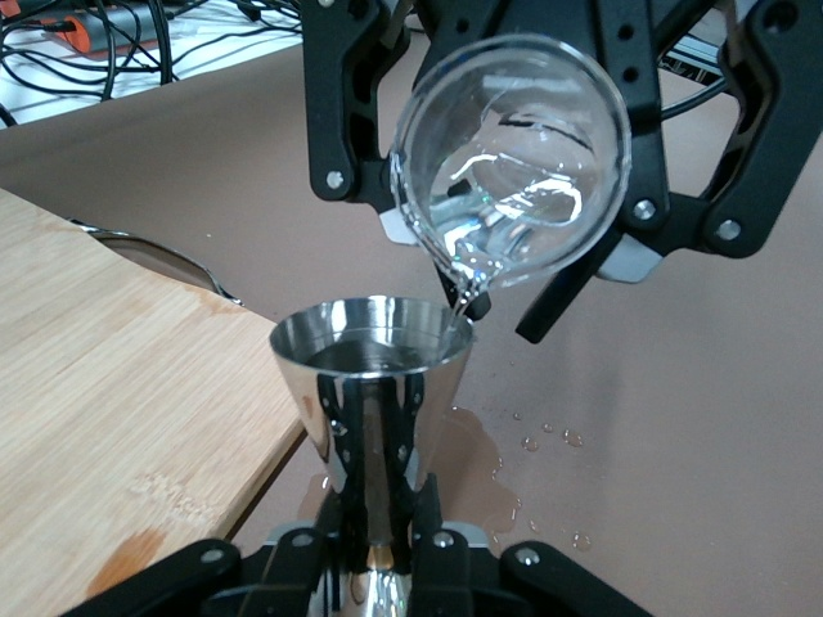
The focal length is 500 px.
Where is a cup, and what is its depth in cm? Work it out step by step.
Pixel: (516, 180)
Edge pixels: (409, 225), (616, 89)
Apparent size = √((616 − 409)² + (225 − 89)²) = 248 px
Actual size ≈ 5.9 cm
Depth = focal length × actual size ÷ apparent size = 500 × 5.9 ÷ 248 = 11.9 cm
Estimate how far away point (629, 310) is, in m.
0.35
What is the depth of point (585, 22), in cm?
13.2
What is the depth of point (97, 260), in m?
0.25
